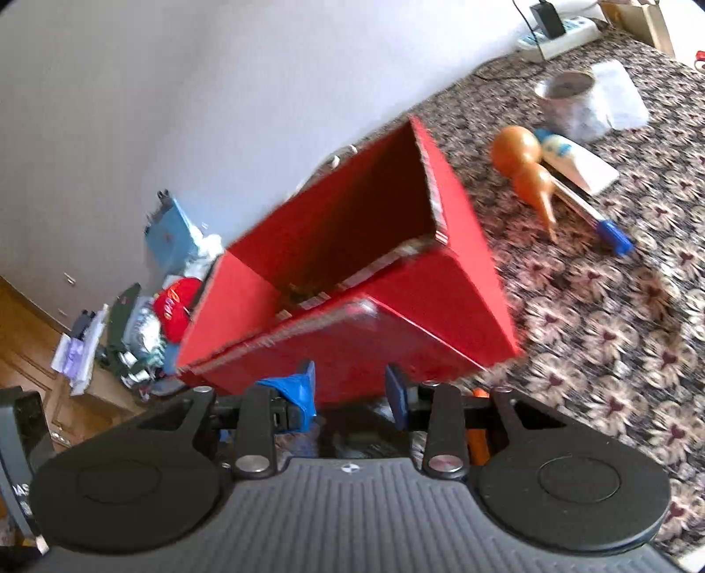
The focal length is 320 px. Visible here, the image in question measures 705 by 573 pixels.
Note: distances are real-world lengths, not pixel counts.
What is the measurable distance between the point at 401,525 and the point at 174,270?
41.60 inches

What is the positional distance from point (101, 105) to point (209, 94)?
14.92 inches

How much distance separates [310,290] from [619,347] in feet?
1.139

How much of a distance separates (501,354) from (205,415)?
201mm

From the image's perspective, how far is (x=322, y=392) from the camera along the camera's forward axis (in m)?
0.268

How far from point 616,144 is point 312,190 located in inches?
13.38

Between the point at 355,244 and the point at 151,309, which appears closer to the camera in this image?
the point at 355,244

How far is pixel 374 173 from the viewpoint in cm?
31.6

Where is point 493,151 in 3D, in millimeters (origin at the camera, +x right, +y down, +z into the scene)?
(149, -142, 301)

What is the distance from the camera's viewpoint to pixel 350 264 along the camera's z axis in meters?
0.415

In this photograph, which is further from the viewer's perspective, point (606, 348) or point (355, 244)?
point (355, 244)

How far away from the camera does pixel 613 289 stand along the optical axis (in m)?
0.185

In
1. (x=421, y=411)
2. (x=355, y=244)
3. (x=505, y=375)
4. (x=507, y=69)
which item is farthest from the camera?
(x=507, y=69)

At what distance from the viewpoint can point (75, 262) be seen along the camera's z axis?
1.128 m

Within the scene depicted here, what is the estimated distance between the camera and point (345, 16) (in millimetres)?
495

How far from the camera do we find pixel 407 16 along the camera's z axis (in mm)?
484

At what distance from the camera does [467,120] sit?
1.489ft

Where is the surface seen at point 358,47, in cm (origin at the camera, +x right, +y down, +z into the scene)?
(1.3, -49.6, 54.7)

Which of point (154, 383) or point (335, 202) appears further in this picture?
point (154, 383)

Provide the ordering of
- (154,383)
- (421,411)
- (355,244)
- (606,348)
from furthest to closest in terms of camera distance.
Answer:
(154,383) > (355,244) > (606,348) > (421,411)

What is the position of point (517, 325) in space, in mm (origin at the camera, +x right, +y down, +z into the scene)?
(128, 30, 232)

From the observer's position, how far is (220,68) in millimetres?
583

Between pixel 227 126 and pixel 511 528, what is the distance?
0.859m
